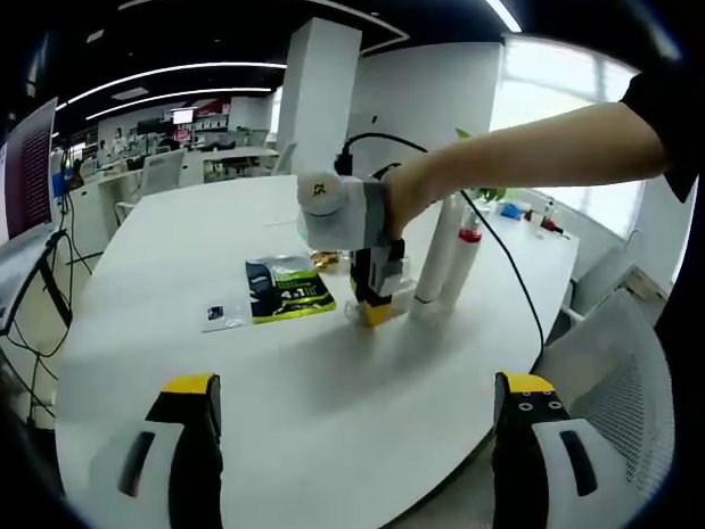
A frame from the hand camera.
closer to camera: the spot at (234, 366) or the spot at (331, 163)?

It's the spot at (234, 366).

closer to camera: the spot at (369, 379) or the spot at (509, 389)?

It's the spot at (509, 389).

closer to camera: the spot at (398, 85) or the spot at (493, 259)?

It's the spot at (493, 259).

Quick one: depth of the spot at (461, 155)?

Its depth is about 6.8 inches.

